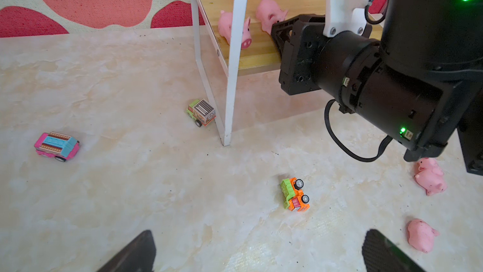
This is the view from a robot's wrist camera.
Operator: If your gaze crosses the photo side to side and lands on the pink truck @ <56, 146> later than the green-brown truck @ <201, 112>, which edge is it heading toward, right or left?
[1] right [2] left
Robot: 2
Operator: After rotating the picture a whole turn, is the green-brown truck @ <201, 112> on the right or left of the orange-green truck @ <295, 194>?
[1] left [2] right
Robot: 1
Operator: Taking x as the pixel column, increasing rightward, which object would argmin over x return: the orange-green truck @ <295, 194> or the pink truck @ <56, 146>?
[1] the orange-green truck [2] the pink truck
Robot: 2
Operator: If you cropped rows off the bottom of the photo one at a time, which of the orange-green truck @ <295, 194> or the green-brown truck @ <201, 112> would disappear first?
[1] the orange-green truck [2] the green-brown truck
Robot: 1
